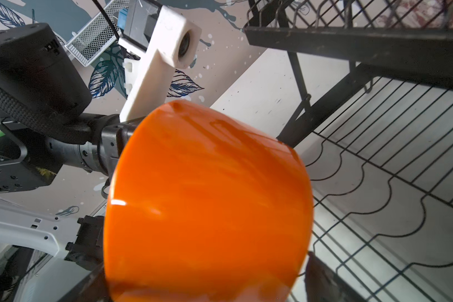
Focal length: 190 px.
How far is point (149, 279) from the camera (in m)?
0.071
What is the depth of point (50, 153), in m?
0.191
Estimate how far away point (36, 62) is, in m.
0.136
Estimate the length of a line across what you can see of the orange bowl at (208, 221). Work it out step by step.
Physical size ≈ 8.0 cm
Edges: (109, 195), (310, 233)
Size in the image = √((310 − 109)² + (233 − 195)²) = 205 px
